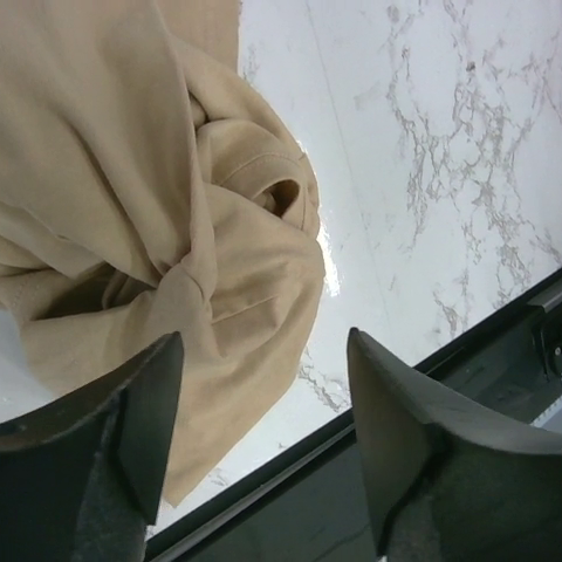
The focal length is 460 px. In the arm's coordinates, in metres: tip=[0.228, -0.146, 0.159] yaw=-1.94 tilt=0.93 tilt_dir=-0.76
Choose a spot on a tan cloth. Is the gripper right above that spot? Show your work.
Tan cloth: pixel (90, 178)
Spot straight below the gripper: (208, 322)
Gap right in the image ~ -0.047 m
Gap up in the image ~ 0.056 m
Image right, in the arm's axes = (cos(yaw), sin(yaw)) = (cos(-1.94), sin(-1.94)) = (-0.361, -0.933)
Image up, in the arm's axes = (-sin(yaw), cos(yaw)) = (0.933, -0.361)
Move = gap right * image right + gap up * image up = -0.047 * (-0.361, -0.933) + 0.056 * (0.933, -0.361) = (0.069, 0.024) m
New position = tip + move = (0.228, -0.146) + (0.069, 0.024) = (0.297, -0.122) m
Length of the move = sqrt(0.069**2 + 0.024**2) = 0.073 m
Lined up (within 0.02 m)? 0.073 >= 0.02, so no
